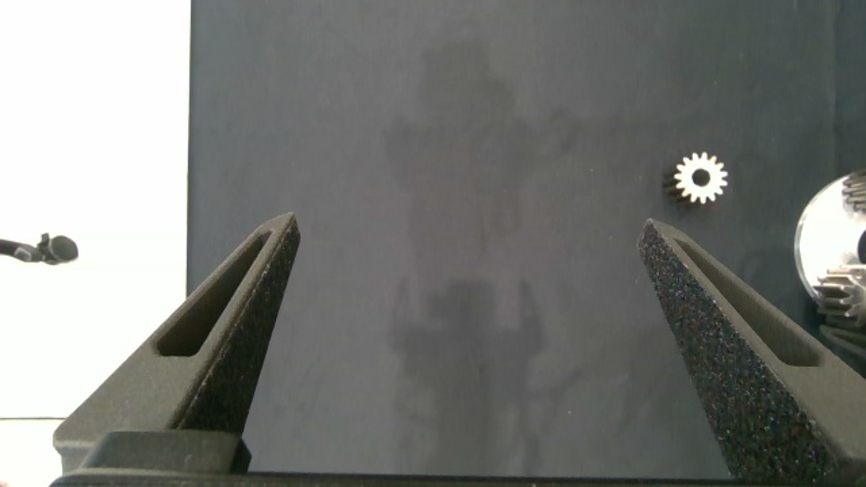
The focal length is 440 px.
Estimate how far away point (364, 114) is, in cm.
41.7
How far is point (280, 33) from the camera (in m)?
0.430
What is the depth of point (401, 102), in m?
0.415
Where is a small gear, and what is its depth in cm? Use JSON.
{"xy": [698, 181], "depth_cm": 37.2}
